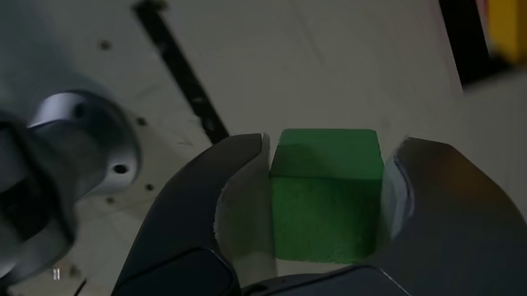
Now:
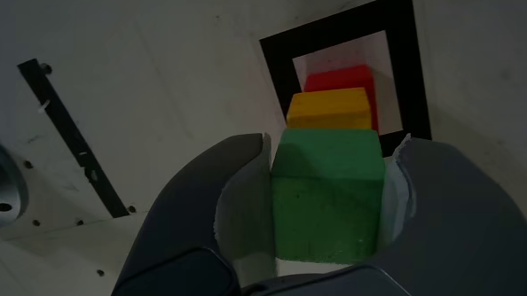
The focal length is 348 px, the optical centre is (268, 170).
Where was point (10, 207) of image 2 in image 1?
[126, 169]
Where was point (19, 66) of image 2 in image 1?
[134, 8]
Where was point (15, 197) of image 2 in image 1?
[131, 157]
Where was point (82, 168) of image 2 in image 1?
[198, 118]
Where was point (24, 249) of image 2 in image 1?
[137, 218]
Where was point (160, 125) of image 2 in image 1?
[286, 52]
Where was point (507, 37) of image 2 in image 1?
out of view
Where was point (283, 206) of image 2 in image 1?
moved
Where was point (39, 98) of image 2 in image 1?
[156, 43]
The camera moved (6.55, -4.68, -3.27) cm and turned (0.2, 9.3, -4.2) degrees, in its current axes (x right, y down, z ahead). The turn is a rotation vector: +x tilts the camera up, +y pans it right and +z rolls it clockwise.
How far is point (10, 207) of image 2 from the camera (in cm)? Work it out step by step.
Match in image 1: (126, 169)
Lens distortion: small
Corrected for the turn = (126, 169) rotated by (-0.2, -9.3, 4.2) degrees = (55, 157)
Shift in y = 157 - 207 = -50 px
Pixels from centre = 157 - 170 = -13 px
Depth = (focal length · move down - pixels from centre · move ahead) / shift = (348 · (-4.68) - (-13) · (-3.27)) / (-50) = (-1628.64 - 42.51) / (-50) = -1671.15 / (-50) = 33.4 cm
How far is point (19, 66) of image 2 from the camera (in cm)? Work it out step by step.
Match in image 1: (134, 8)
Lens distortion: small
Corrected for the turn = (134, 8) rotated by (-0.2, -9.3, 4.2) degrees = (78, -15)
Shift in y = -15 - 66 = -81 px
Pixels from centre = -15 - 170 = -185 px
Depth = (focal length · move down - pixels from centre · move ahead) / shift = (348 · (-4.68) - (-185) · (-3.27)) / (-81) = (-1628.64 - 604.95) / (-81) = -2233.59 / (-81) = 27.6 cm
